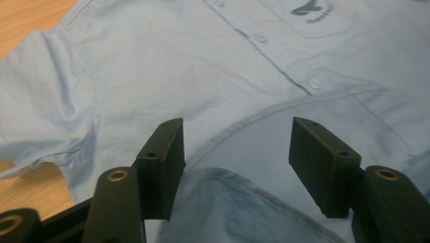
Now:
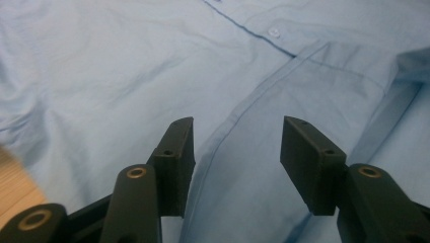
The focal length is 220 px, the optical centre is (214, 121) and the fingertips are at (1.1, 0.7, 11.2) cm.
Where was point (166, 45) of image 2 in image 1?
[209, 84]
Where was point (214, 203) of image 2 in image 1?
out of view
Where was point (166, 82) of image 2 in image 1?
[204, 122]
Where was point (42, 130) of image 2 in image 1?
[90, 155]
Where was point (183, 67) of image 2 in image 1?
[221, 109]
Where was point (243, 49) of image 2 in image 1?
[282, 97]
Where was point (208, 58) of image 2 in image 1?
[246, 102]
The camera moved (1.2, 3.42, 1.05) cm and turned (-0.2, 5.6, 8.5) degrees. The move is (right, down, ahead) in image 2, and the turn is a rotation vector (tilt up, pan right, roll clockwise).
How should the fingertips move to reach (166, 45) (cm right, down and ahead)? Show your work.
Match in image 1: (209, 84)
Lens distortion: small
Without the rotation = (209, 84) rotated by (0.2, -5.6, -8.5) degrees = (182, 86)
Disparity in y = 86 - 45 = 41 px
Pixels from centre = 86 - 121 = -35 px
Depth = (focal length · move down - pixels from centre · move ahead) / disparity = (220 · 3.42 - (-35) · 1.05) / 41 = (752.4 - (-36.75)) / 41 = 789.15 / 41 = 19.2 cm
Right of the camera = (x - centre x) · depth / focal length = (166 - 214) · 19.2 / 220 = -4.2 cm
Down from the camera = (y - centre y) · depth / focal length = (45 - 121) · 19.2 / 220 = -6.6 cm
From the fingertips = (right, down, depth) - fingertips = (-4.2, -6.6, 19.2) - (1.1, 0.7, 11.2) = (-5.3, -7.3, 8.0) cm
If I closed now, would that point be between the fingertips? no
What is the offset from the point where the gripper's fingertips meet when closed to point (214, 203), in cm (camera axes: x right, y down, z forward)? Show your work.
Match in image 1: out of view, so can't triangulate
Estimated depth ≈ 13.3 cm
Right of the camera = (x - centre x) · depth / focal length = (214 - 214) · 13.3 / 220 = 0.0 cm
Down from the camera = (y - centre y) · depth / focal length = (203 - 121) · 13.3 / 220 = 5.0 cm
From the fingertips = (right, down, depth) - fingertips = (0.0, 5.0, 13.3) - (1.1, 0.7, 11.2) = (-1.1, 4.3, 2.1) cm
If I closed now, would that point be between the fingertips? no
